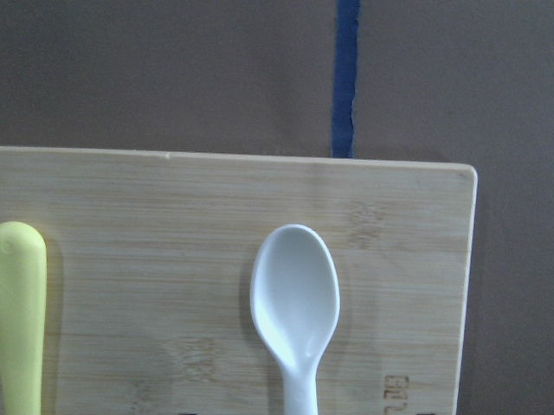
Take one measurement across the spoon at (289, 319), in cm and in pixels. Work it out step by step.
True size ≈ 3.3 cm
Edge pixels: (252, 319), (338, 319)
Size in the image = 338 - 252 = 86 px
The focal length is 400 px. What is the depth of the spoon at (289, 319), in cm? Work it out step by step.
Distance = focal length * true size / size in the image = 400 * 3.3 / 86 = 15.3 cm
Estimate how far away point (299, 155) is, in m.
0.166
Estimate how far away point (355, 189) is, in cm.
15.7
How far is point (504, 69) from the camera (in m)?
0.163
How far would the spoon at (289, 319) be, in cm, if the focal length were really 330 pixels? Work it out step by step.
Distance = focal length * true size / size in the image = 330 * 3.3 / 86 = 12.7 cm
